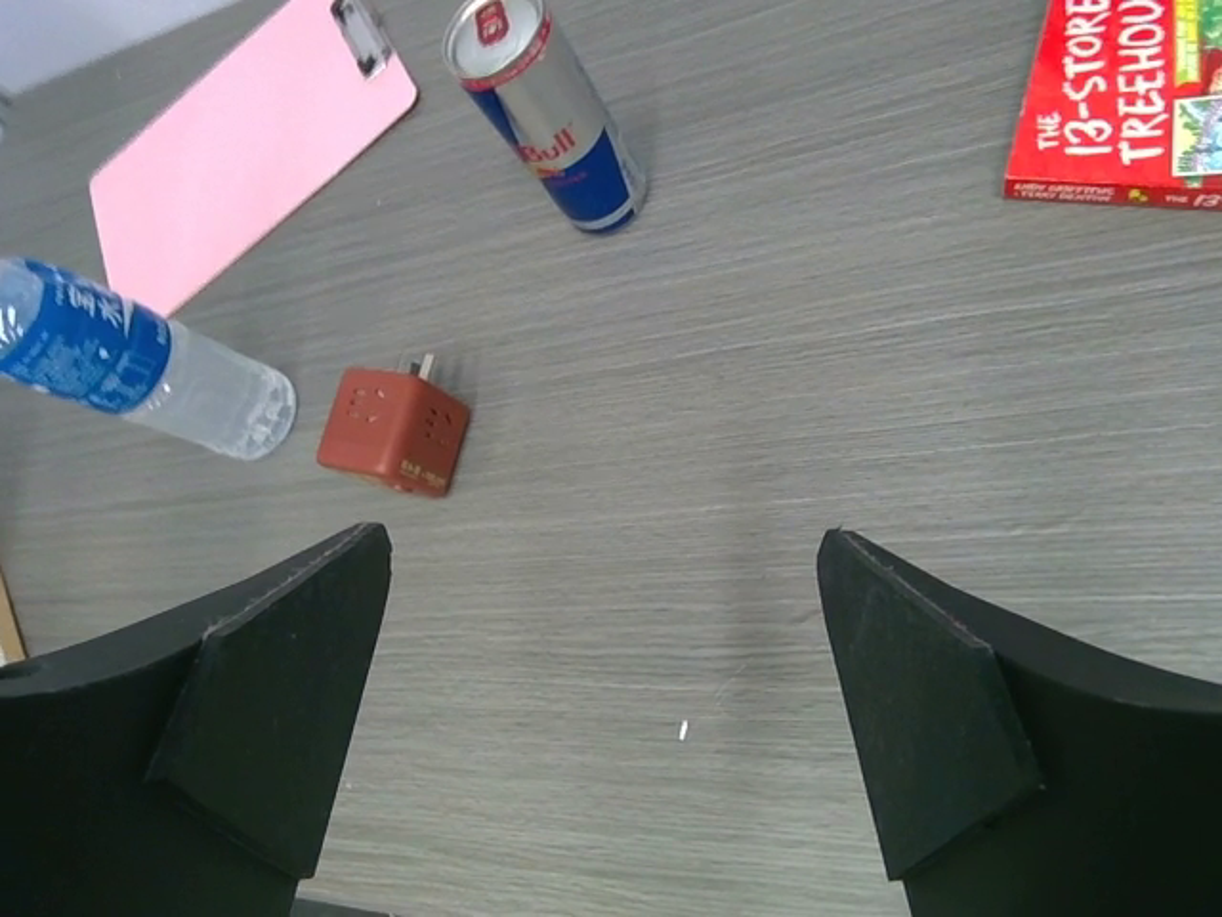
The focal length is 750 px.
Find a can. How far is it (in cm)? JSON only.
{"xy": [510, 58], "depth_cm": 32.3}
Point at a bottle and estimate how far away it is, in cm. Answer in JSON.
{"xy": [79, 342], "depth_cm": 37.1}
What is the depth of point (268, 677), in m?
0.10
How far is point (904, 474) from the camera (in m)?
0.34
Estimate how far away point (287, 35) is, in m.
0.62
